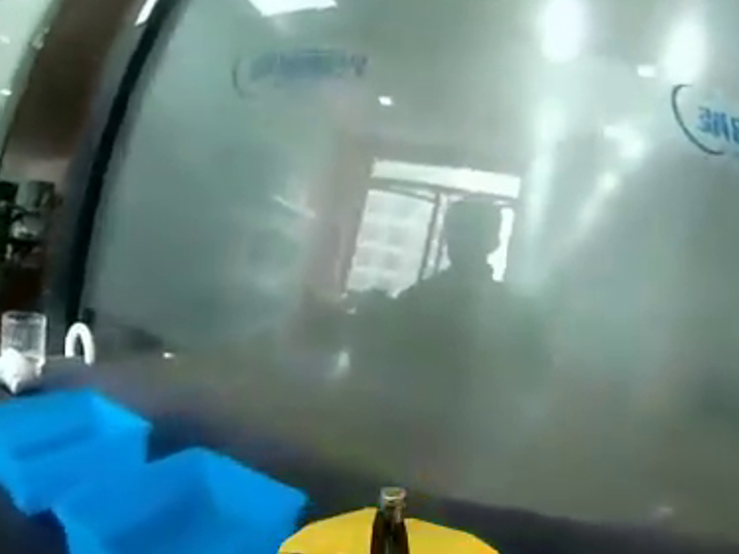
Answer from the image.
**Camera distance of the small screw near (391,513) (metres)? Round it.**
0.11 m

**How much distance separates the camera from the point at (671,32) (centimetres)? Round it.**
39 cm

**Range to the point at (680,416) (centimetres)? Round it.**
36 cm

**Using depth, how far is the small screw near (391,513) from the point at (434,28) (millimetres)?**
575 mm

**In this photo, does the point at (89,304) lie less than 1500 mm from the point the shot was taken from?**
yes

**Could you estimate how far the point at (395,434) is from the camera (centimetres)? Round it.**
48 cm

